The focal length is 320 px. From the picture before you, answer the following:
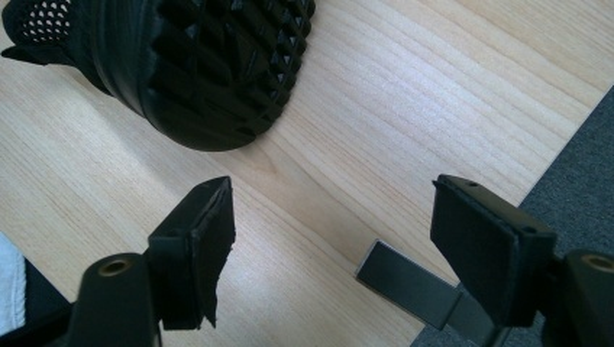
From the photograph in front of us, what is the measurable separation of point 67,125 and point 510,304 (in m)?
0.214

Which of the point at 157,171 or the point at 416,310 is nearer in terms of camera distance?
the point at 416,310

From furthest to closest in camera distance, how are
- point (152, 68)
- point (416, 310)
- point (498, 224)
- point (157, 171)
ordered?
point (157, 171), point (416, 310), point (152, 68), point (498, 224)

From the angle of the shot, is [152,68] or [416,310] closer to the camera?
[152,68]

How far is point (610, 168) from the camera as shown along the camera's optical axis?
0.783m

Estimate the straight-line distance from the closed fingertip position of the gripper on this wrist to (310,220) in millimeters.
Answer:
48

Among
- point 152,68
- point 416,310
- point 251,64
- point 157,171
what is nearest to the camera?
point 152,68

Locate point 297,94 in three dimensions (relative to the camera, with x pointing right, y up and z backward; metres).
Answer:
(-0.005, 0.041, -0.166)

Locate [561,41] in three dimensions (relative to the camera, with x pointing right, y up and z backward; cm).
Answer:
(12.9, 6.7, -15.8)

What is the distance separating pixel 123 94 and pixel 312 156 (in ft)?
0.284

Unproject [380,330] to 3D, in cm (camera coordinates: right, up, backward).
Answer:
(3.5, -7.4, -14.8)

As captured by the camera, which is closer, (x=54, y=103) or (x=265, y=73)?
(x=265, y=73)

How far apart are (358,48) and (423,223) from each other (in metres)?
0.096

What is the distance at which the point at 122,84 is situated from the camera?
10.4 centimetres

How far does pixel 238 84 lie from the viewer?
123 millimetres

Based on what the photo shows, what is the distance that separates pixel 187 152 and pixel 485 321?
0.546ft

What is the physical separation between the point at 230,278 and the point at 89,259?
77 millimetres

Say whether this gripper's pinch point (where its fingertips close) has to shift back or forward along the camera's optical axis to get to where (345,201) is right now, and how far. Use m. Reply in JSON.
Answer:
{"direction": "forward", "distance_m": 0.045}

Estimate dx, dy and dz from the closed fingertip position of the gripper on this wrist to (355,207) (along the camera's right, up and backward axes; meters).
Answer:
(0.015, -0.010, -0.044)

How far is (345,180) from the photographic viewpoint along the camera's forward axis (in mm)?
158

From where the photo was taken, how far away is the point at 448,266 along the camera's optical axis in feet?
0.490

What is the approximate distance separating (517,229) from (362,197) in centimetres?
9.3

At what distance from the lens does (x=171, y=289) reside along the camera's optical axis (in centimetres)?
6.7

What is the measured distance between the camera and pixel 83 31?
0.363 ft

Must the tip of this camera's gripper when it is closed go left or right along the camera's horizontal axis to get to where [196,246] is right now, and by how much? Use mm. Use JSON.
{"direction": "left", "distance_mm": 32}

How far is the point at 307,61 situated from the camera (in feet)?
0.549

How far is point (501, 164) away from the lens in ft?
0.503
